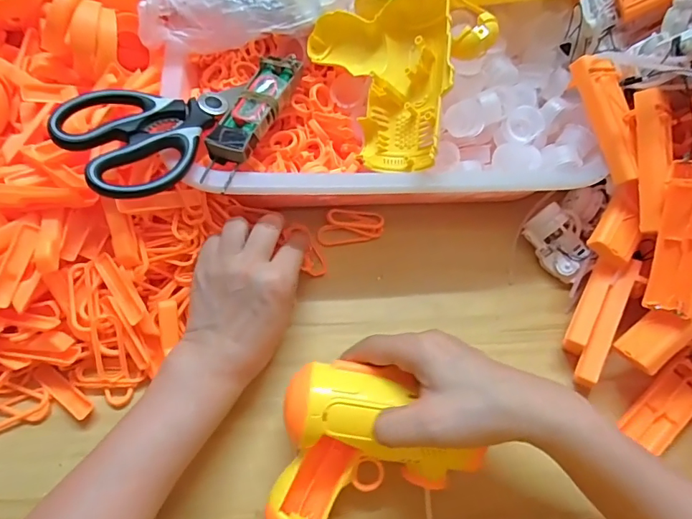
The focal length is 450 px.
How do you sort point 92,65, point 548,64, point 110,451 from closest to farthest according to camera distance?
point 110,451 → point 92,65 → point 548,64

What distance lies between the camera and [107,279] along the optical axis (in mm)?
342

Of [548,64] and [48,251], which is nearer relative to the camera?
[48,251]

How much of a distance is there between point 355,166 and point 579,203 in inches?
8.40

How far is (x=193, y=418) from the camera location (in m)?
0.29

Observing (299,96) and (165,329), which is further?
(299,96)

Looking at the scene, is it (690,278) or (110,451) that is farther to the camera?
(690,278)

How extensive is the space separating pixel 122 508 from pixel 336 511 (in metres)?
0.15

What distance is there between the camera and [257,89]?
0.35m

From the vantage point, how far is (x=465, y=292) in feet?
1.32

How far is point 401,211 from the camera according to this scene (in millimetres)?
423

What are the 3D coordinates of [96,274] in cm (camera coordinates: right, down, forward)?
(-19.4, 1.2, 34.9)

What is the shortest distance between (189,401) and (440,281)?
232 millimetres

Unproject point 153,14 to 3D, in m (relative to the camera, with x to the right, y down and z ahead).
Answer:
(-0.148, -0.189, 0.345)

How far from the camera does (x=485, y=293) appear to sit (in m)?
0.40

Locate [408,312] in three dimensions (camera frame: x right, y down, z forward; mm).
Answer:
(54, 46, 389)

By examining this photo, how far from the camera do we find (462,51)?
34.6 cm

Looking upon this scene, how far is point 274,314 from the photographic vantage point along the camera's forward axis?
32.3 cm

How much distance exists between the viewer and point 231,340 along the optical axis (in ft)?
1.03

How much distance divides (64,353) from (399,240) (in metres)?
0.29

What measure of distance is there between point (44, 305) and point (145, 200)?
107 millimetres

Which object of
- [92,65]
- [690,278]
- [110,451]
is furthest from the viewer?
[92,65]

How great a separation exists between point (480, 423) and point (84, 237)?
31.5 centimetres
